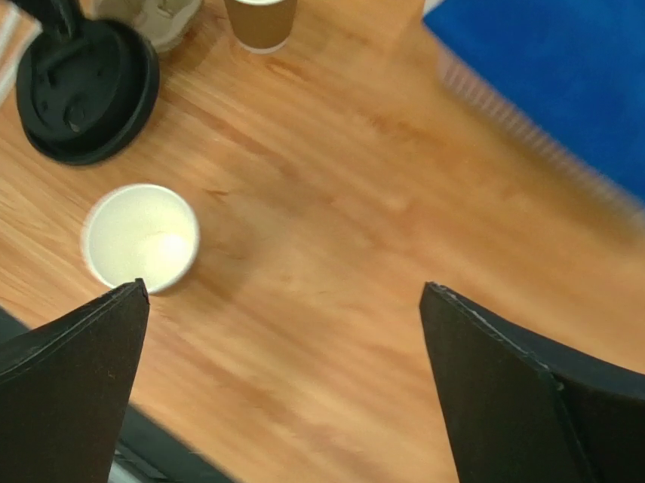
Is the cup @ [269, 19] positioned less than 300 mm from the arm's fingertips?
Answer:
No.
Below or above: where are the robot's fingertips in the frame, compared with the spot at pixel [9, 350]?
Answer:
Above.
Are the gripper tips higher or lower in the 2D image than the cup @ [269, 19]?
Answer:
Lower.
